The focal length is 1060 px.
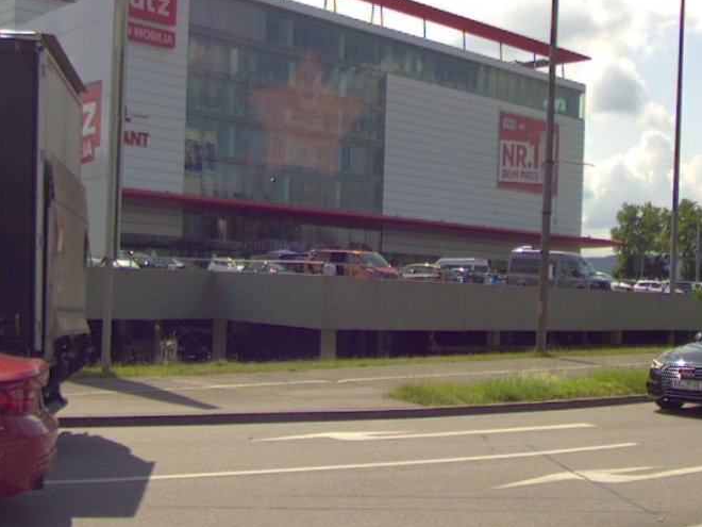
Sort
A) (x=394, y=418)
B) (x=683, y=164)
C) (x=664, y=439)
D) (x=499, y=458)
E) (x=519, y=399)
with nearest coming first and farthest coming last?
1. (x=499, y=458)
2. (x=664, y=439)
3. (x=394, y=418)
4. (x=519, y=399)
5. (x=683, y=164)

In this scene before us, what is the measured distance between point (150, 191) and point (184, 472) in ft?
232

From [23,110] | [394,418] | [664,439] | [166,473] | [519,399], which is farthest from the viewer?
[519,399]

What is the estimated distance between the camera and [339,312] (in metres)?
25.9

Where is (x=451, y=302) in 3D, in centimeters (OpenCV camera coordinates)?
(269, 104, 2890)

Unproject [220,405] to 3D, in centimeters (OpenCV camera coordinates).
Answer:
(-166, 172, 1321)

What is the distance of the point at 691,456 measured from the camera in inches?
419

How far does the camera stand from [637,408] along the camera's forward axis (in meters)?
15.7

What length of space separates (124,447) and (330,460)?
2055 mm

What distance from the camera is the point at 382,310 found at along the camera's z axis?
26992mm

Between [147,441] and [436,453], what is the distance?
295 cm

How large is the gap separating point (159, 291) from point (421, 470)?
1882 cm

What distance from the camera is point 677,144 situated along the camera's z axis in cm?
3853

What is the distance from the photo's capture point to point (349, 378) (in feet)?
56.2

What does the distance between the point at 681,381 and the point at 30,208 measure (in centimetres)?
963

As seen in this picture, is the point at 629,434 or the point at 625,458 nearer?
the point at 625,458

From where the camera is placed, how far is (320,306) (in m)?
25.5

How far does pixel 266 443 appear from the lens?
10.8m

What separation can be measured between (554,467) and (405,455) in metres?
1.44

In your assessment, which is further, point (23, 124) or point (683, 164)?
point (683, 164)

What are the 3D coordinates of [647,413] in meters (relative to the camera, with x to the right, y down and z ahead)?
(4.08, 2.02, 14.85)

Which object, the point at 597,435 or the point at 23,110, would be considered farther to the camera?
the point at 597,435

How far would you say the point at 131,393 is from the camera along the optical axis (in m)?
14.2
